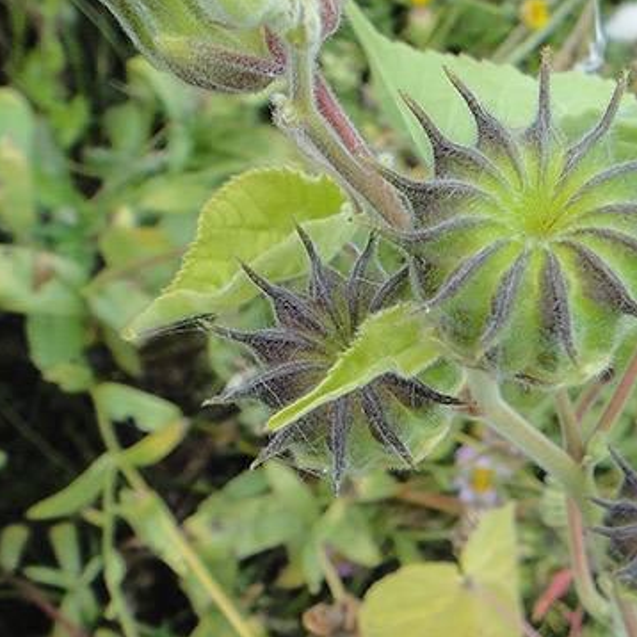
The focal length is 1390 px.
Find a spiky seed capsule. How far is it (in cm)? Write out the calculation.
Position in the image: (538, 244)
Endpoints: (410, 98), (612, 354)
Apparent size = √((612 - 410)² + (354 - 98)²) = 326 px
Physical size ≈ 2.3 cm
Distance = focal length · physical size / apparent size = 1390 · 2.3 / 326 = 9.8 cm
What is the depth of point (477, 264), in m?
0.097
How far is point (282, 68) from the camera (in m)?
0.096
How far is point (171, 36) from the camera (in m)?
0.093
